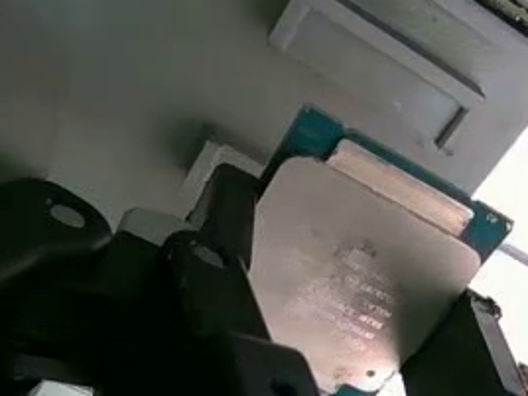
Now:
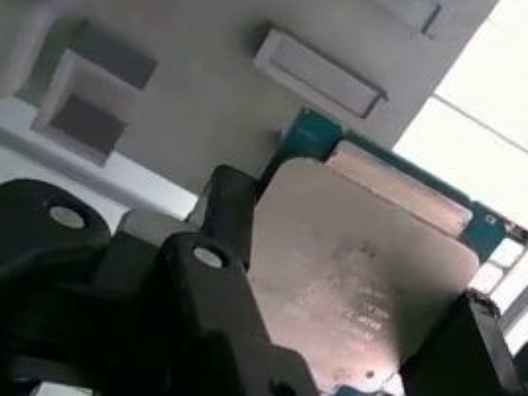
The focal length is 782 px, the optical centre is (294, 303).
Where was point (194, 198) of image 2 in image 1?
hidden
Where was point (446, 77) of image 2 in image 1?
hidden
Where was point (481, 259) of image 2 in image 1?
moved
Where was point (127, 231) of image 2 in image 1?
on the gripper
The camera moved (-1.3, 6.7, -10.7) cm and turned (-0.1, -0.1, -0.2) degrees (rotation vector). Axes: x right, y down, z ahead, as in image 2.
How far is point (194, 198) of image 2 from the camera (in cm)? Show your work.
In image 1: hidden, so can't triangulate
Estimated depth ≈ 37.4 cm
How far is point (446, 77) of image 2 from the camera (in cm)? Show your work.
In image 1: hidden, so can't triangulate
Estimated depth ≈ 34.1 cm
